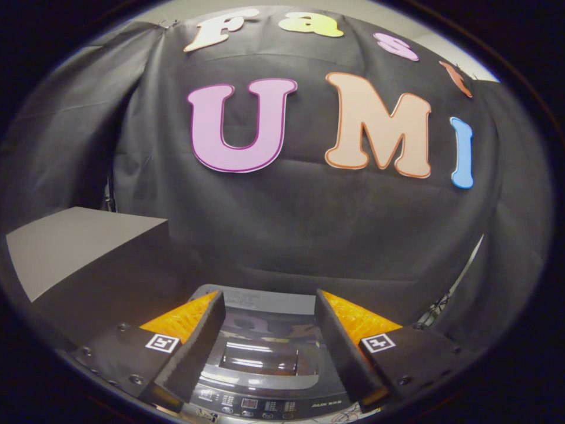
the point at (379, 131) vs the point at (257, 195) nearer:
the point at (379, 131)
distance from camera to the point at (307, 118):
0.40 m
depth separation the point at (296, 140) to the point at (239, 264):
0.15 m
